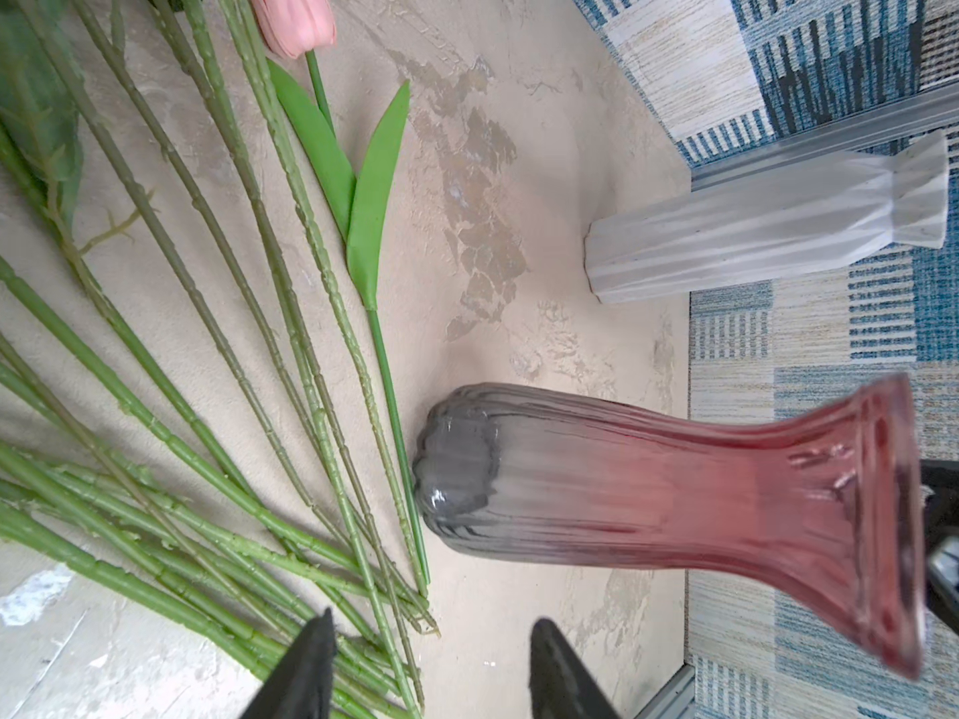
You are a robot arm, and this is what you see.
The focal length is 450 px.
Answer right or left: where is the white vase @ column 809, row 216 relative to the pink bloom in the photo?
=> right
Vertically in the frame, which direction is the white vase @ column 809, row 216 from the pink bloom: down or up?
=> down
In the frame, are the jaws right or left of the red vase @ column 813, row 531?
=> left
Along the camera's depth axis, is the pink bloom farther or closer than the white vase @ column 809, row 216?
=> closer
Which way does the red vase @ column 813, row 531 need to move relative to the camera to reach the white vase @ column 809, row 216, farther or closer?
=> farther
Quick one: in the image, is the red vase @ column 813, row 531 down or up from the white vase @ column 809, row 216?
=> down
